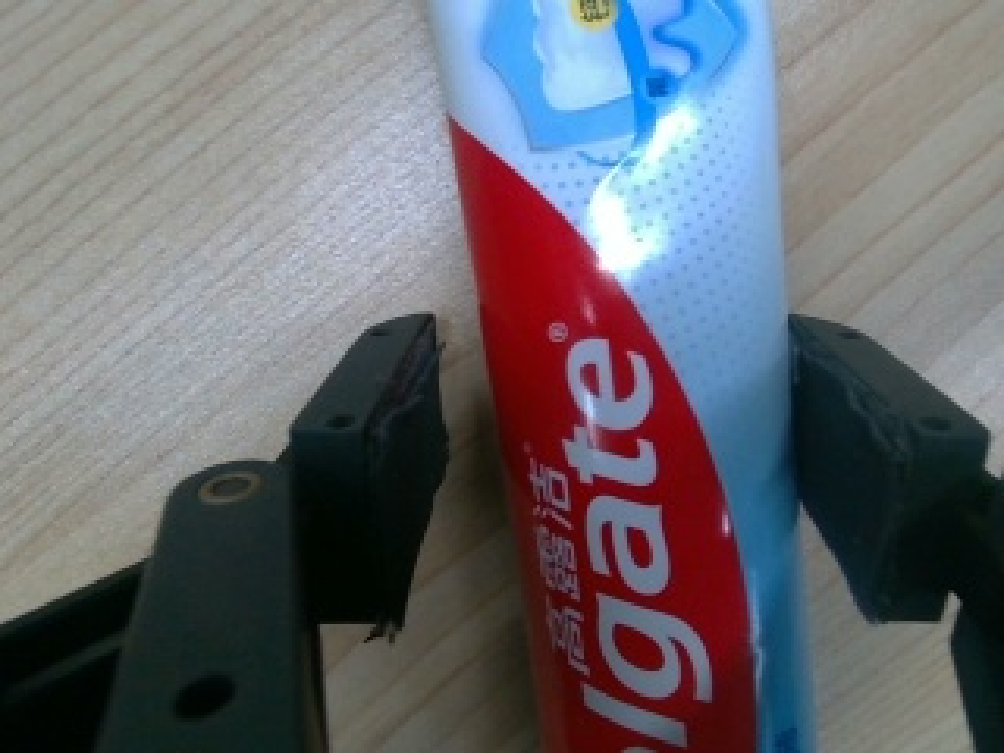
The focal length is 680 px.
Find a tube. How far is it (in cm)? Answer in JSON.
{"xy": [607, 92], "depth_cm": 7.0}
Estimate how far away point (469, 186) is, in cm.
7.6
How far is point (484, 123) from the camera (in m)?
0.072
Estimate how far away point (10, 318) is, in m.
0.100
